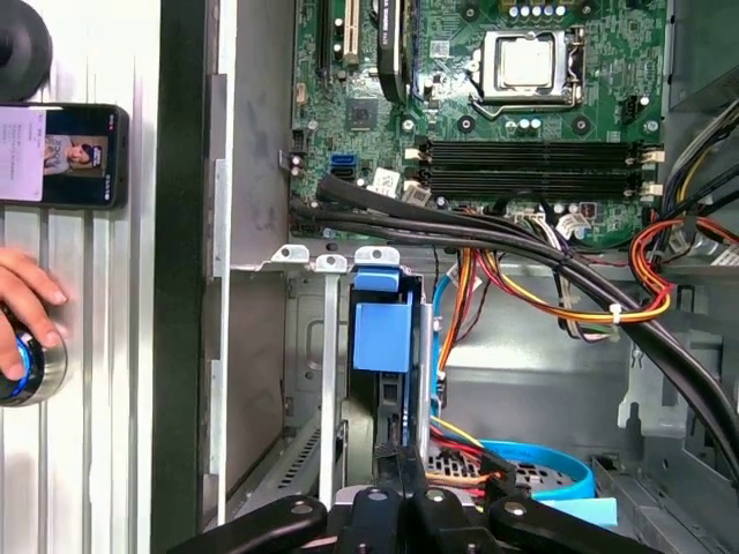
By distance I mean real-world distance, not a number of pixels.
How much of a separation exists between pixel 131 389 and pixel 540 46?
15.59 inches

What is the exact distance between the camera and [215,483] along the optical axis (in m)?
0.178

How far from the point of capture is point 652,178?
0.935ft

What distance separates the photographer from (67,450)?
0.372 meters

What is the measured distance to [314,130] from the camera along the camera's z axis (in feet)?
1.054

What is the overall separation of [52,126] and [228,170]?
27.4 cm

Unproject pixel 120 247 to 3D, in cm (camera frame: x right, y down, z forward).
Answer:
(-19.9, -2.8, 36.2)

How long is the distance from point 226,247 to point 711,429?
0.218m

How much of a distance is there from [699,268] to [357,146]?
0.721 ft

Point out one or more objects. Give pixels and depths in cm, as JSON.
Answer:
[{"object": "disk", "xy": [381, 329], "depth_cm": 17.8}, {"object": "phone", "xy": [62, 155], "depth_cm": 35.1}, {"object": "motherboard", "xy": [498, 103], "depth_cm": 30.7}, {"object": "slatted table", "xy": [103, 405], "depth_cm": 36.9}, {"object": "round knob", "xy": [42, 376], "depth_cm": 35.3}]

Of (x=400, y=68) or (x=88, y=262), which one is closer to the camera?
(x=400, y=68)

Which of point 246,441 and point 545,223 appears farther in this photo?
point 545,223

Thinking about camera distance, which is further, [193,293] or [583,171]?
[583,171]

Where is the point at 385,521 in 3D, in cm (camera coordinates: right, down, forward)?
(0.3, 5.2, 9.9)

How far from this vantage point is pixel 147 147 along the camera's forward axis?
0.356 meters

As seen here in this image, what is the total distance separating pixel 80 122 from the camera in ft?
1.142

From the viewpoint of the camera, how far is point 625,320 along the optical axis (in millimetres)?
221

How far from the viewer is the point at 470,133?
0.311m
